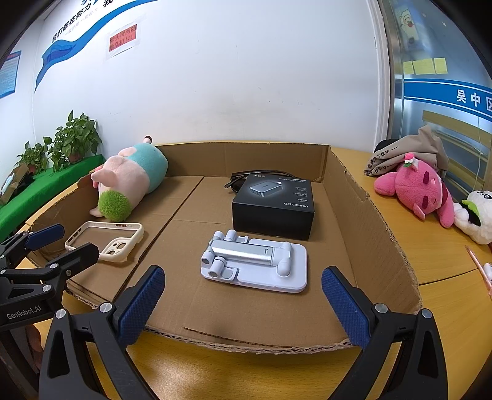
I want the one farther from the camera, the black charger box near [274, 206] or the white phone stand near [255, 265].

the black charger box

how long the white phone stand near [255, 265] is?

0.108 meters

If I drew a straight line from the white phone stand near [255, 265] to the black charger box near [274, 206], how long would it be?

0.076 meters

